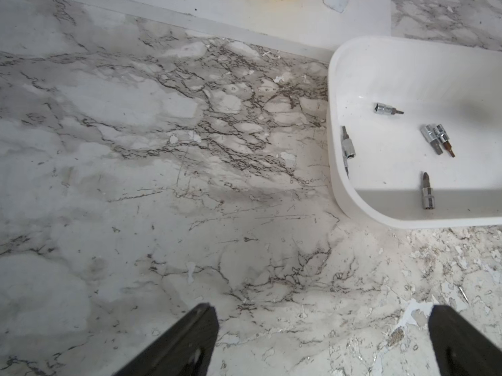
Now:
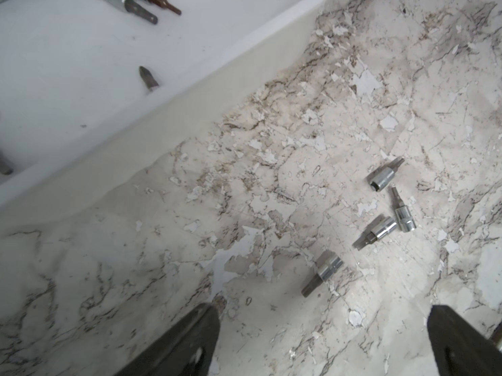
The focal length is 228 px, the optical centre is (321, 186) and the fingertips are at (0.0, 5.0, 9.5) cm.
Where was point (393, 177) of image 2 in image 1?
out of view
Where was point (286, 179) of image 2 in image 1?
[468, 284]
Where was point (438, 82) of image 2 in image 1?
out of view
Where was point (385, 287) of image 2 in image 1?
out of view
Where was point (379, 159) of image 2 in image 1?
out of view
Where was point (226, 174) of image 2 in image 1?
[436, 255]
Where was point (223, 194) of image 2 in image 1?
[429, 267]
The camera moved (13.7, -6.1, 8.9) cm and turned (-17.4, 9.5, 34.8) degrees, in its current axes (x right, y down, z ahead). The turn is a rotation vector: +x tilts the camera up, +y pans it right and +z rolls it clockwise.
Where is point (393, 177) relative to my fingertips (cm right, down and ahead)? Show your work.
Match in image 1: out of view, so can't triangulate
Estimated depth ≈ 17.3 cm
Right of the camera = (x - centre x) · depth / focal length = (393 - 321) · 17.3 / 228 = 5.5 cm
Down from the camera = (y - centre y) · depth / focal length = (177 - 186) · 17.3 / 228 = -0.7 cm
Offset = (right, down, depth) - fingertips = (5.5, -0.7, 17.3) - (0.0, 5.0, 9.5) = (5.5, -5.7, 7.8) cm
Would closing now pinch that exact spot? no
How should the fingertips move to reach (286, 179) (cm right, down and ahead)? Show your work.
Match in image 1: (468, 284)
Lens distortion: small
With the camera's turn undone = (468, 284) rotated by (17.4, -9.5, -34.8) degrees = (425, 131)
Disparity in x = 425 - 286 = 139 px
Pixels from centre = 425 - 321 = 104 px
Depth = (focal length · move right - pixels from centre · move ahead) / disparity = (228 · 13.7 - 104 · 8.9) / 139 = (3123.6 - 925.6) / 139 = 2198 / 139 = 15.8 cm
Right of the camera = (x - centre x) · depth / focal length = (286 - 321) · 15.8 / 228 = -2.4 cm
Down from the camera = (y - centre y) · depth / focal length = (179 - 186) · 15.8 / 228 = -0.5 cm
Offset = (right, down, depth) - fingertips = (-2.4, -0.5, 15.8) - (0.0, 5.0, 9.5) = (-2.4, -5.5, 6.3) cm
Would closing now pinch that exact spot? no
